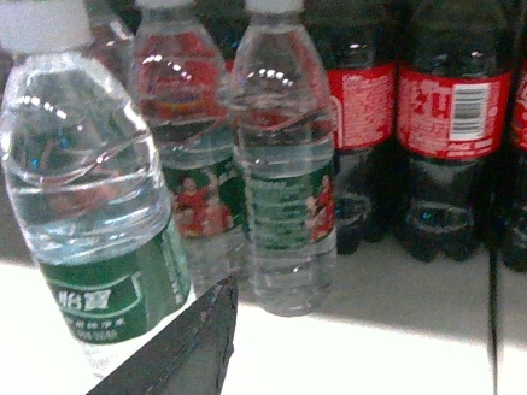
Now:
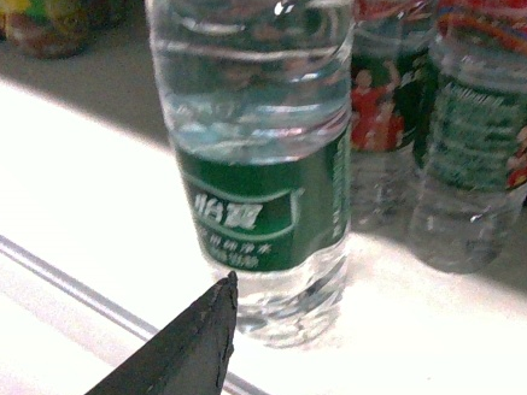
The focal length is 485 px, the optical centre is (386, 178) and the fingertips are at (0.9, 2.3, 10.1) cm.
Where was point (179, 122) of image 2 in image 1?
[38, 244]
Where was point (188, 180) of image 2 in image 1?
[52, 283]
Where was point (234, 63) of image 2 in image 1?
[72, 194]
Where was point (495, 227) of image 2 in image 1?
[316, 272]
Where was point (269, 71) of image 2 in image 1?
[99, 195]
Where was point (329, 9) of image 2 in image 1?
[133, 145]
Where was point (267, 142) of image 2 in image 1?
[106, 244]
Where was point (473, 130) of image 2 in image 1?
[272, 207]
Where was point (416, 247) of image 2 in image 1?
[265, 302]
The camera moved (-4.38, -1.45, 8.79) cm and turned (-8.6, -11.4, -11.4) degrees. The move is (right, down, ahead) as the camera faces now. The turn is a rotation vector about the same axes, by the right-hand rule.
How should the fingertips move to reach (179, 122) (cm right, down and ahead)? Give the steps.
Match in image 1: (38, 244)
Lens distortion: small, but the shift is too small to rely on once the turn is undone
Estimated depth ≈ 14.2 cm
Right of the camera = (x − centre x) × depth ÷ focal length = (179 − 386) × 14.2 ÷ 485 = -6.1 cm
Down from the camera = (y − centre y) × depth ÷ focal length = (122 − 178) × 14.2 ÷ 485 = -1.6 cm
Offset = (right, down, depth) − fingertips = (-6.1, -1.6, 14.2) − (0.9, 2.3, 10.1) = (-7.0, -3.9, 4.1) cm
Between the fingers? no
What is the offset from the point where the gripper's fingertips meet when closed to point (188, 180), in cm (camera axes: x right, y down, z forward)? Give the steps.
Match in image 1: (52, 283)
Lens distortion: small
Corrected for the turn = (52, 283) rotated by (8.6, 11.4, 11.4) degrees = (176, 151)
Parallax in y = 151 − 180 = -29 px
Pixels from centre = 151 − 178 = -27 px
Depth = (focal length × move down − pixels from centre × move ahead) ÷ parallax = (485 × (-1.45) − (-27) × 8.79) ÷ (-29) = (-703.25 − (-237.33)) ÷ (-29) = -465.92 ÷ (-29) = 16.1 cm
Right of the camera = (x − centre x) × depth ÷ focal length = (188 − 386) × 16.1 ÷ 485 = -6.6 cm
Down from the camera = (y − centre y) × depth ÷ focal length = (180 − 178) × 16.1 ÷ 485 = 0.1 cm
Offset = (right, down, depth) − fingertips = (-6.6, 0.1, 16.1) − (0.9, 2.3, 10.1) = (-7.5, -2.2, 6.0) cm
Between the fingers? no
